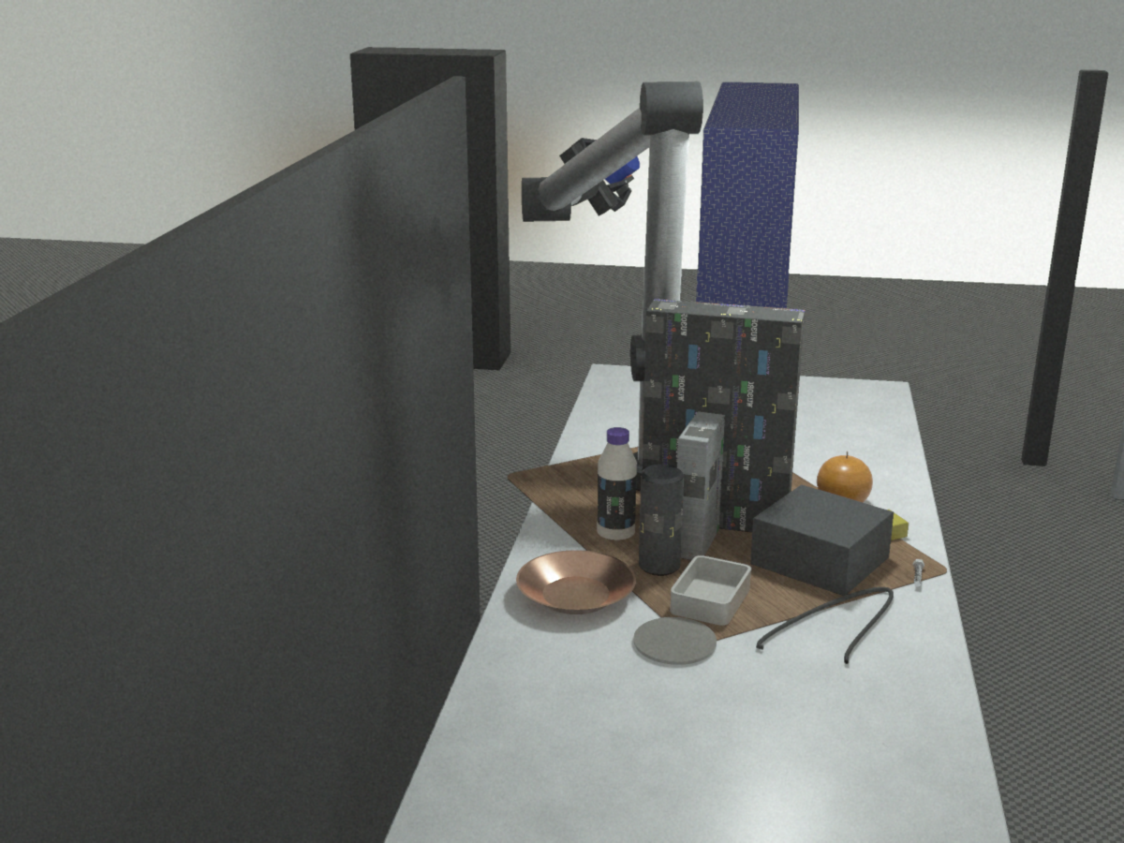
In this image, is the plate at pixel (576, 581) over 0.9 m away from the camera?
yes

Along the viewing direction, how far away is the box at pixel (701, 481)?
1.61 m

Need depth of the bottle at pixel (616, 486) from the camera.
1.68 m

